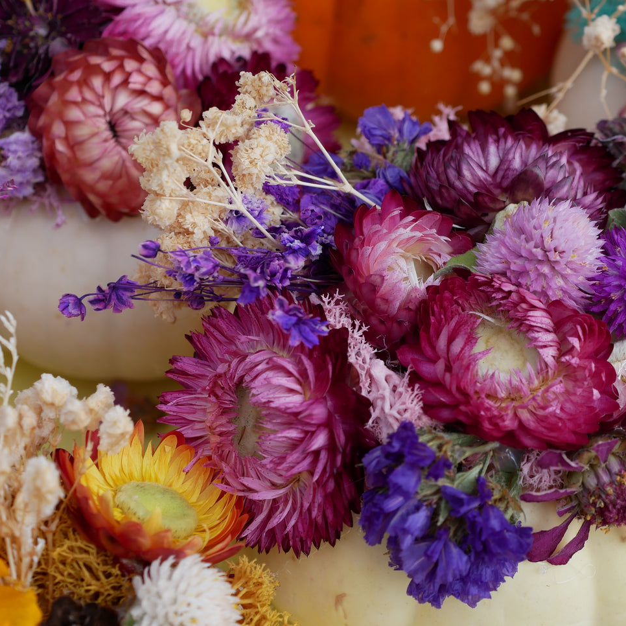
**Question:** To pick up the dried gypsophila cluster at (x=208, y=179), how wide is it across?
**Answer:** 3.1 cm

**Question:** Whats the length of the pink strawflower at (x=272, y=424)
**Answer:** 5.1 cm

**Question:** For this image, determine the depth of the pink strawflower at (x=272, y=424).
**Answer:** 18.1 cm

